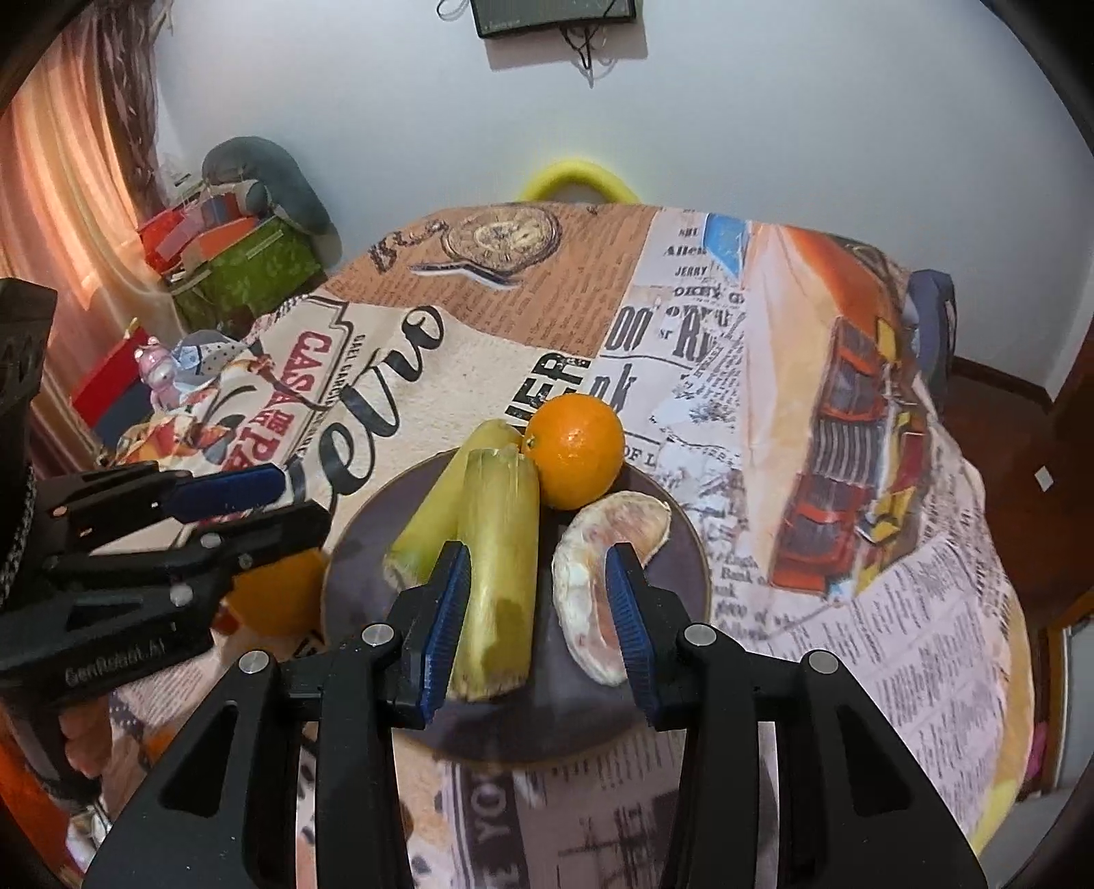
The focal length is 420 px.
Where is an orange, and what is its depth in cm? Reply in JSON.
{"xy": [575, 452], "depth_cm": 20.6}
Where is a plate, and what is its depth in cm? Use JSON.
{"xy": [370, 520], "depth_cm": 22.7}
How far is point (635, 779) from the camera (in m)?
0.140
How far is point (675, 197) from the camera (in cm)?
95.9
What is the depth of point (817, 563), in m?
0.185
